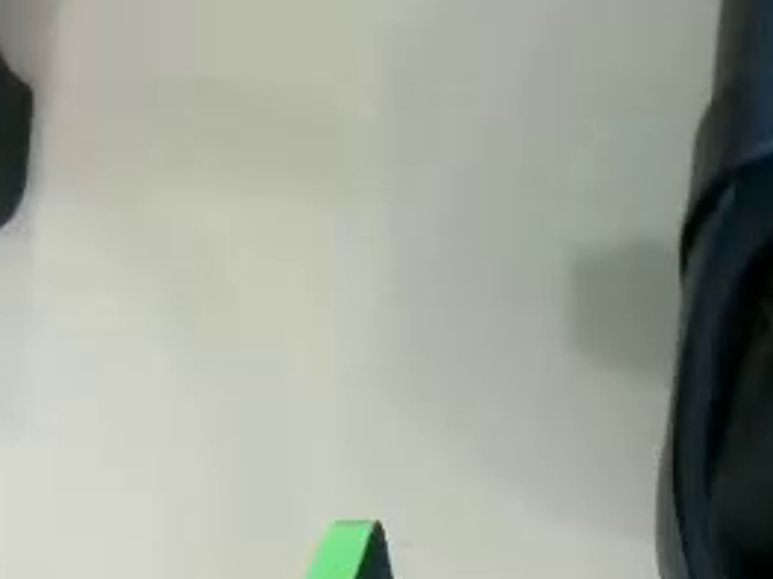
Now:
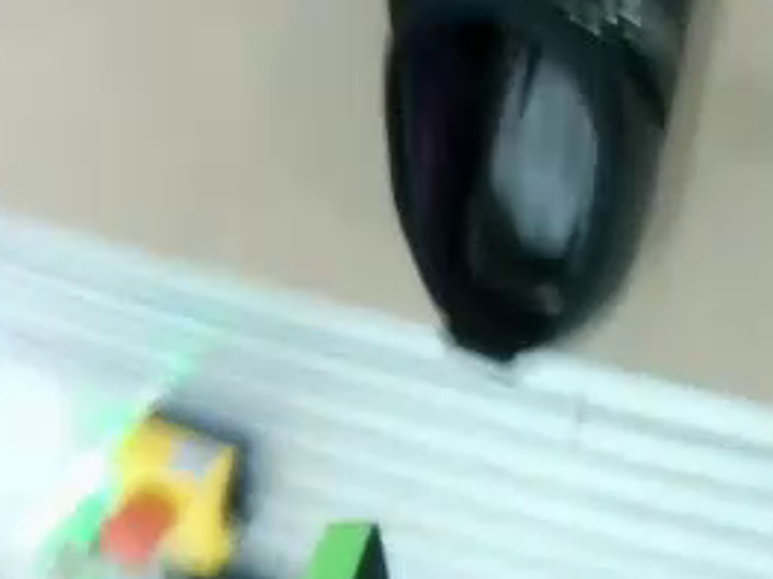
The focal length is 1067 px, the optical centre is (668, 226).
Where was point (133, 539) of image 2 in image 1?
out of view
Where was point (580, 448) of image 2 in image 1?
out of view
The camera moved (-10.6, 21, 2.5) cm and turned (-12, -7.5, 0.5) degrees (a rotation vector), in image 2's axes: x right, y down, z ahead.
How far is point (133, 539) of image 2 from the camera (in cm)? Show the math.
Same point in image 1: out of view, so can't triangulate
Estimated depth ≈ 57.8 cm
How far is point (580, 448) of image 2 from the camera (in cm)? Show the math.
Same point in image 1: out of view, so can't triangulate
Estimated depth ≈ 60.0 cm
